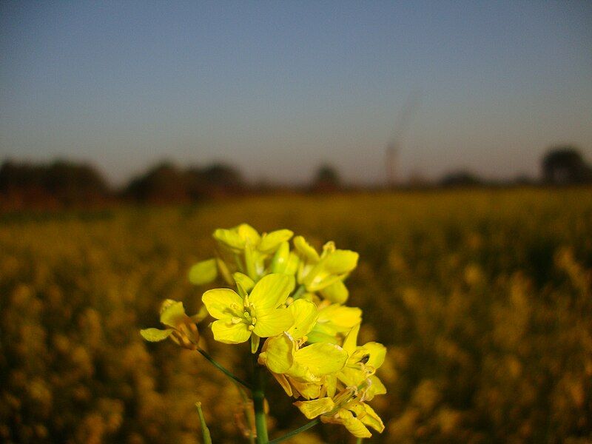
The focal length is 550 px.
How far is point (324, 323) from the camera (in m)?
0.113
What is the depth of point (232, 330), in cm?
10.0
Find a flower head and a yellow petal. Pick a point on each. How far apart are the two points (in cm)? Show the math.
Flower head: at (251, 310), depth ≈ 10.1 cm
Yellow petal: at (322, 358), depth ≈ 9.6 cm
Gap in the image plane ≈ 1.5 cm
Depth gap = 10.1 − 9.6 = 0.5 cm
Total distance = √(gap in the image plane² + depth gap²) = √(1.5² + 0.5²) = 1.6 cm
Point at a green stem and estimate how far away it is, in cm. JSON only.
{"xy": [223, 369], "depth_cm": 10.5}
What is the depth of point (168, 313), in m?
0.109
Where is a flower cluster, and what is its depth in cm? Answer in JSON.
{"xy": [288, 321], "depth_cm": 9.5}
